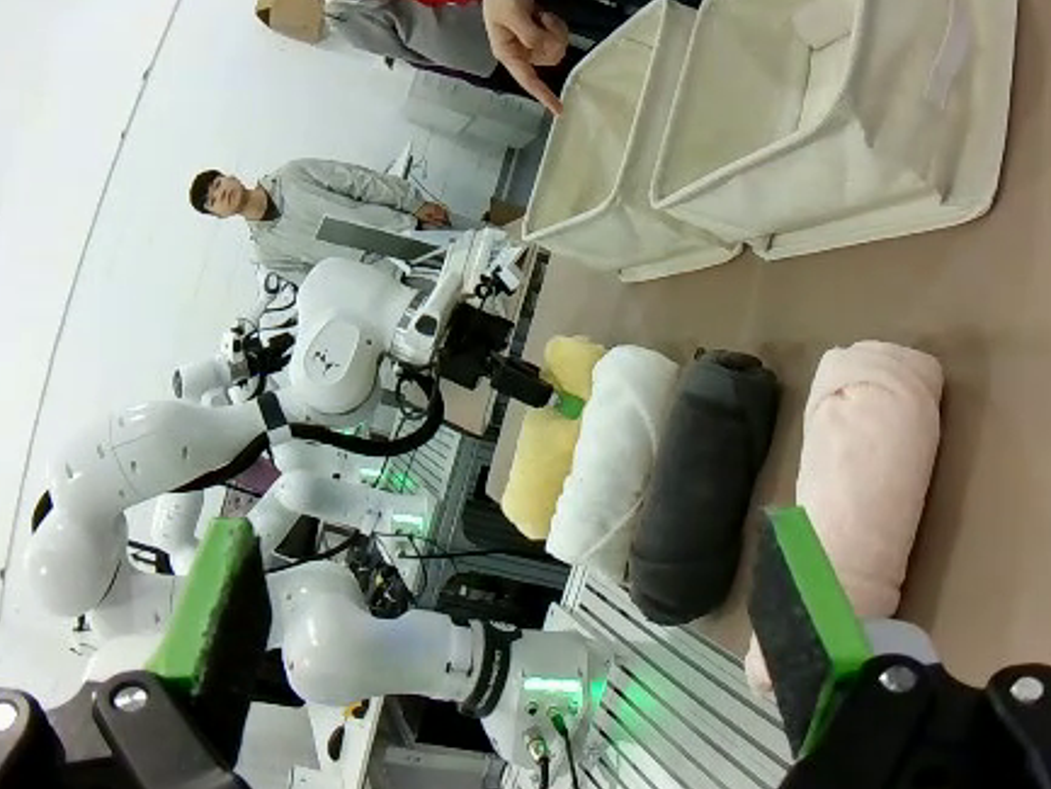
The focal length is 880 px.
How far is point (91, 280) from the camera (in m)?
4.23
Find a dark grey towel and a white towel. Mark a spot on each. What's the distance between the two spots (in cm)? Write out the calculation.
Dark grey towel: pixel (714, 440), depth ≈ 63.0 cm
White towel: pixel (591, 532), depth ≈ 76.8 cm
Gap in the image plane ≈ 13.2 cm
Depth gap = 76.8 - 63.0 = 13.8 cm
Straight-line distance = √(gap in the image plane² + depth gap²) = √(13.2² + 13.8²) = 19.1 cm
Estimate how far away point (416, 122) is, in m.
4.71
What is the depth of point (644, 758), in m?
0.90
